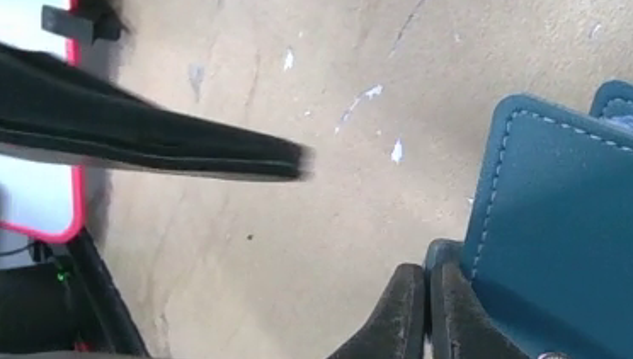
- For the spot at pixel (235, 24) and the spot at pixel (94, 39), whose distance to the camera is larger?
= spot at pixel (94, 39)
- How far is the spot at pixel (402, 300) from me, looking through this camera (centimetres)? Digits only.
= 11.7
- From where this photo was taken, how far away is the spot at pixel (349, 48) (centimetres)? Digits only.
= 24.7
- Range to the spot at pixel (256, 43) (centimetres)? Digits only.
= 30.1
